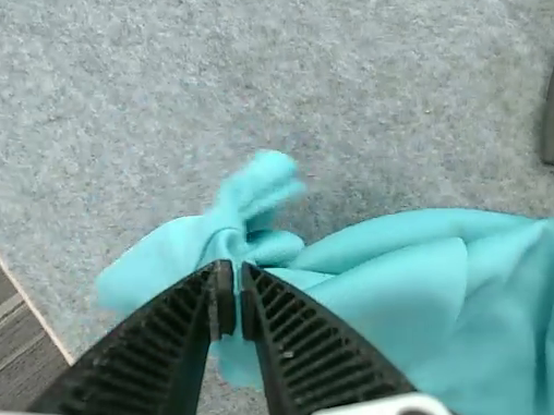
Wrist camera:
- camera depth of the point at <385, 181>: 26.3 cm.
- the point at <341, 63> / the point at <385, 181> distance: 6.7 cm.
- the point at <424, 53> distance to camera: 25.9 cm.
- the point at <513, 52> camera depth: 25.6 cm.
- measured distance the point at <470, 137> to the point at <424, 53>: 5.0 cm.
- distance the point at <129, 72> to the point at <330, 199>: 13.3 cm.
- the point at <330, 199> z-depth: 26.6 cm.
